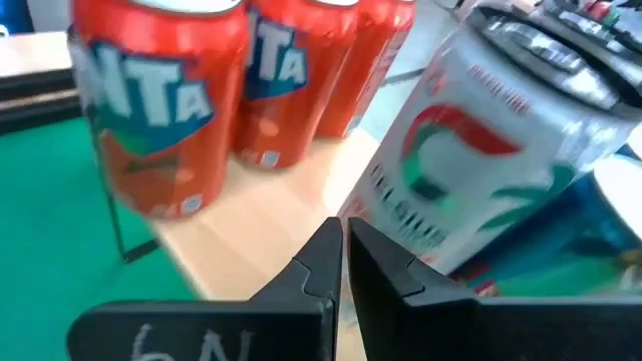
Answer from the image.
how far away is the surface at (71, 90) from the camera in this shot
~39.7 cm
From the camera's point of view, is the surface at (358, 294) or the surface at (220, 258) farther away?
the surface at (220, 258)
Estimate depth: the surface at (206, 230).
~19.2 cm
i need the depth for the surface at (254, 168)
~23.2 cm
Need depth of the surface at (357, 41) from the camera.
~20.5 cm
